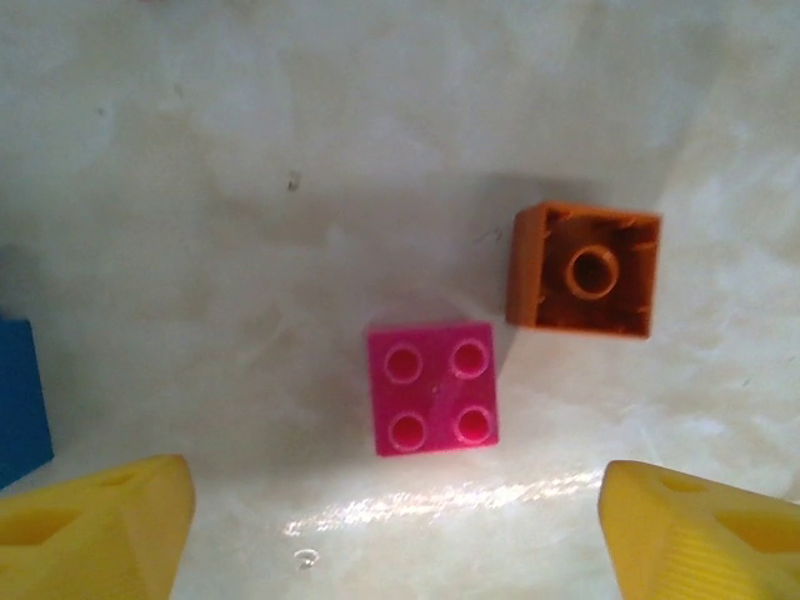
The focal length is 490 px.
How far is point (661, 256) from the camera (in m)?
0.147
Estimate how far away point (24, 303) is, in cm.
12.9
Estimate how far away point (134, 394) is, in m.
0.132
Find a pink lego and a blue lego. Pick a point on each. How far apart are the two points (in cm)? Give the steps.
Pink lego: at (431, 371), depth ≈ 12.0 cm
Blue lego: at (26, 446), depth ≈ 12.1 cm
Difference across the image ≈ 10.2 cm
Depth difference = 12.1 − 12.0 = 0.1 cm
Distance = √(difference across the image² + depth difference²) = √(10.2² + 0.1²) = 10.2 cm
